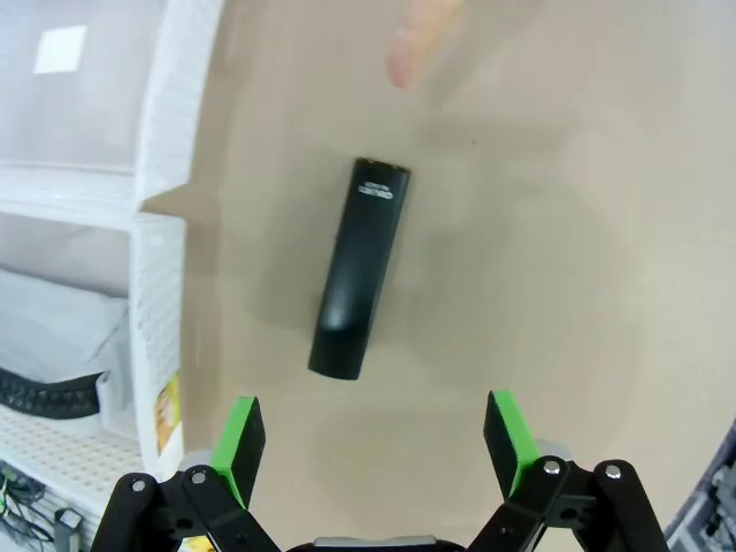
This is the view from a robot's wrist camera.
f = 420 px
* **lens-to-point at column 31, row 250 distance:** 245mm
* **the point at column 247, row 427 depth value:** 127mm
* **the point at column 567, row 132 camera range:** 218mm
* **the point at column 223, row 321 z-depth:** 257mm
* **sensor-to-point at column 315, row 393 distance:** 269mm
